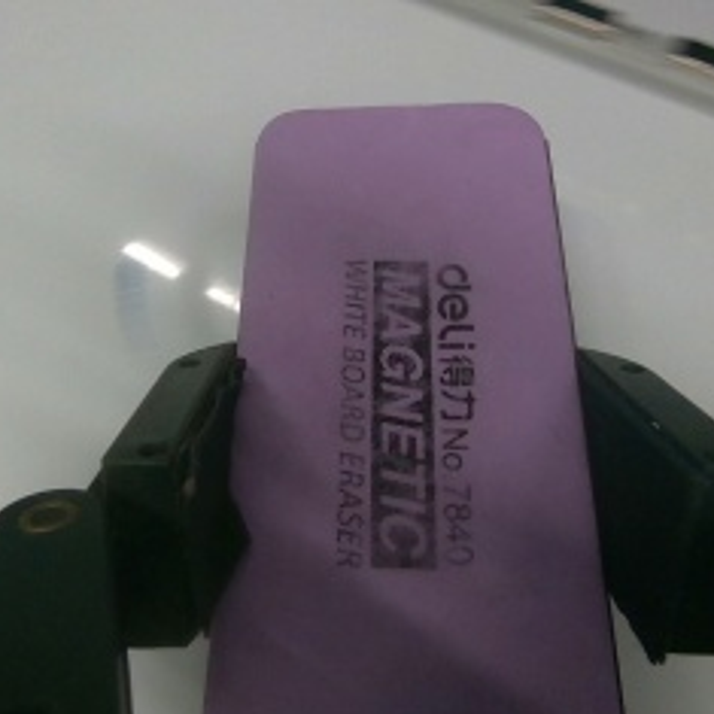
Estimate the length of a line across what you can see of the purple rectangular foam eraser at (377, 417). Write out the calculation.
Actual size ~ 4.3 cm
Edge pixels: (238, 417), (578, 417)
Apparent size = 578 - 238 = 340 px
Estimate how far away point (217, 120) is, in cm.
15.3
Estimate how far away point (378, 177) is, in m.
0.095
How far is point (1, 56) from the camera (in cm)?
16.1
